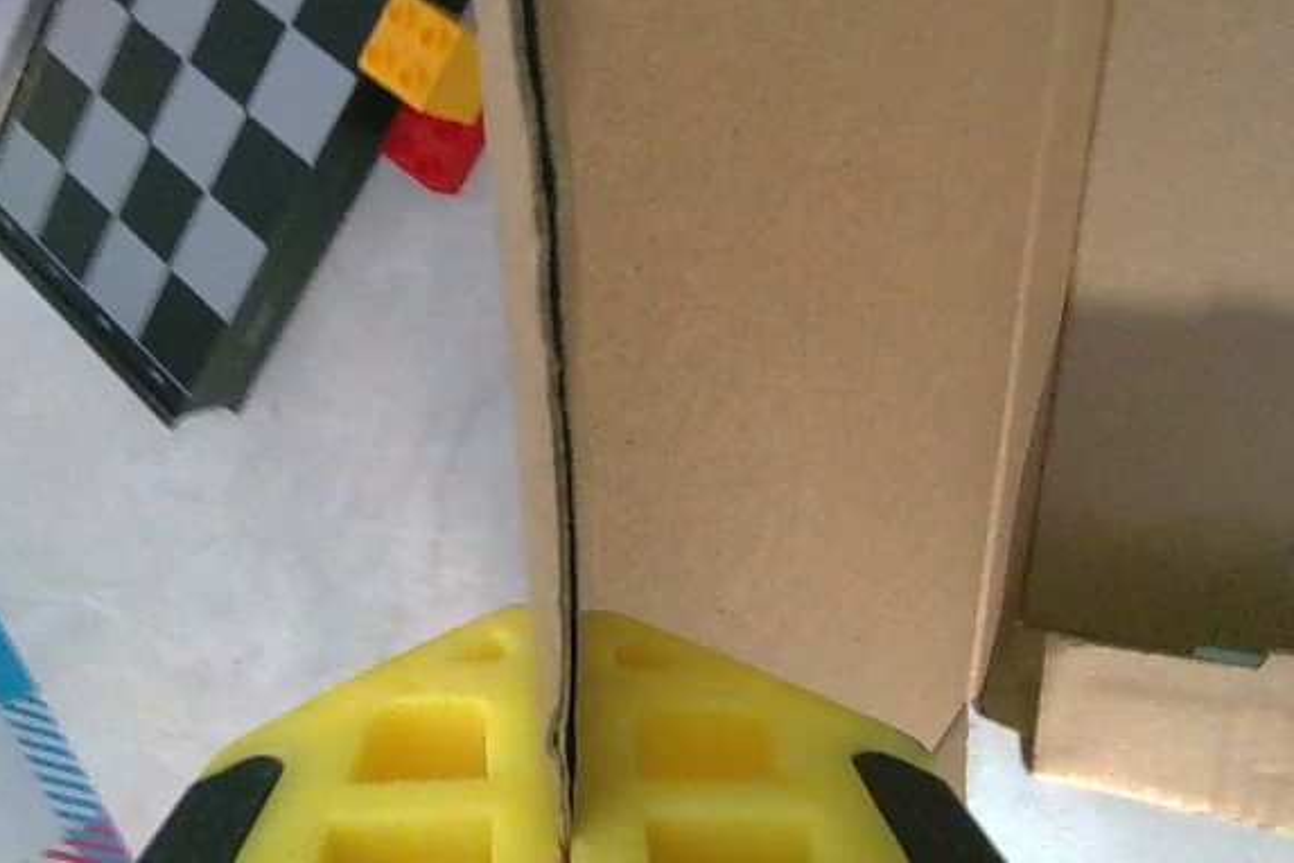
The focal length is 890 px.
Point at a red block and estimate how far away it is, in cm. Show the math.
Location: (432, 150)
Endpoints: (392, 123), (473, 163)
Apparent size = sqrt((473 - 392)^2 + (163 - 123)^2) = 90 px
Real size ≈ 3.6 cm
Distance = focal length * real size / apparent size = 890 * 3.6 / 90 = 35.6 cm
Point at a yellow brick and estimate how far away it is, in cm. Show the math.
Location: (418, 55)
Endpoints: (408, 105), (453, 19)
Apparent size = sqrt((453 - 408)^2 + (105 - 19)^2) = 97 px
Real size ≈ 3.3 cm
Distance = focal length * real size / apparent size = 890 * 3.3 / 97 = 30.3 cm
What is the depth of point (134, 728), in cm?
47.8
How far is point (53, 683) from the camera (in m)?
0.502
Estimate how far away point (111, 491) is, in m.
0.471
